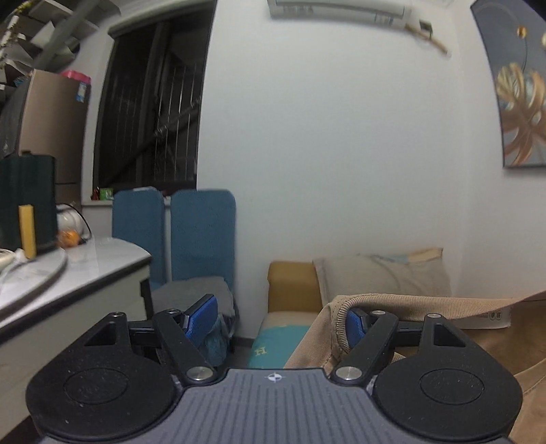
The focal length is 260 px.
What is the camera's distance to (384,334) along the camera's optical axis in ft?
0.263

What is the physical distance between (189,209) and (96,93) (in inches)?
51.55

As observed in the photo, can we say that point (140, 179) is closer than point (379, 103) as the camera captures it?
No

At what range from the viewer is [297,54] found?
109.9 cm

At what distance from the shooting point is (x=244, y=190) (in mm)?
1271

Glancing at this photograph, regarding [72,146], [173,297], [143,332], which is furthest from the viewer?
[72,146]

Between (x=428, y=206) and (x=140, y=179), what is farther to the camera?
(x=140, y=179)

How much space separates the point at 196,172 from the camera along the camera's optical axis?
4.242 feet

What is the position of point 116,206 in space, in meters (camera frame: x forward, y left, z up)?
(1.281, 0.933, 0.193)

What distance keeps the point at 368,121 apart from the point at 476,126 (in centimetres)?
65.9

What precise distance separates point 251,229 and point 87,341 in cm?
123.5

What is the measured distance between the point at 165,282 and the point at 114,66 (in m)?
1.708

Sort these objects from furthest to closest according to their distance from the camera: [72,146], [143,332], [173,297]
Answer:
1. [72,146]
2. [173,297]
3. [143,332]

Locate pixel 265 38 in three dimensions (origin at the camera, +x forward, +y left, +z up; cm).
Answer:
(109.6, 5.4, 111.4)

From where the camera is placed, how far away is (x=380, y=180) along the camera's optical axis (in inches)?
45.96

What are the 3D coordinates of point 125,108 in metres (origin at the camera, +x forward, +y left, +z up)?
(1.376, 1.036, 0.903)

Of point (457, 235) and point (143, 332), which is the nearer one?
point (143, 332)

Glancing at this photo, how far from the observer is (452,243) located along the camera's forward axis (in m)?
1.161

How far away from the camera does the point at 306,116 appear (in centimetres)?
116.1

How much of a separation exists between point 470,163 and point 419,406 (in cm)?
154.1

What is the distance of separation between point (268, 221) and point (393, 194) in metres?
0.653

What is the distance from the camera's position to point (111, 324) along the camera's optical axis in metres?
0.081

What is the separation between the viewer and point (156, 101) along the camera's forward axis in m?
1.359
